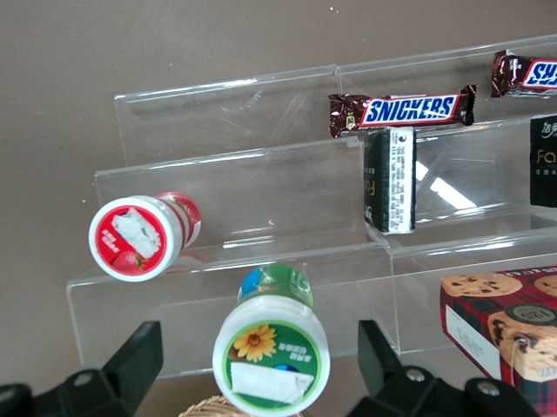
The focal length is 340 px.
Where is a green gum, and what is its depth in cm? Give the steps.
Location: (271, 354)
Edges: (215, 340), (326, 340)
Apparent size = 326 − 215 = 111 px
Real size ≈ 5.1 cm
Distance from the camera = focal length × real size ÷ apparent size = 340 × 5.1 ÷ 111 = 15.6 cm
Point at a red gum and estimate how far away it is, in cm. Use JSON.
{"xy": [138, 237], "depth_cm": 20.7}
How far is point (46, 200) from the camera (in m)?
0.38
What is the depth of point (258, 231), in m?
0.38
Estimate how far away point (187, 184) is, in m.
0.37
